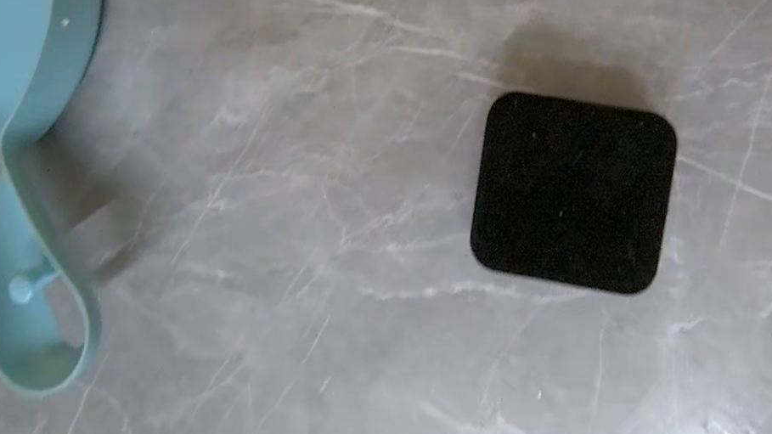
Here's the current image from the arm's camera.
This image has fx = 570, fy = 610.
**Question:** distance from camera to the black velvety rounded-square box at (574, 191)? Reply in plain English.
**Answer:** The depth of the black velvety rounded-square box at (574, 191) is 17.4 centimeters.

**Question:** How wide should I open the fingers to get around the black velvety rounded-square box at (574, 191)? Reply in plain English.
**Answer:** The real-world width of the black velvety rounded-square box at (574, 191) is close to 5.7 centimeters.

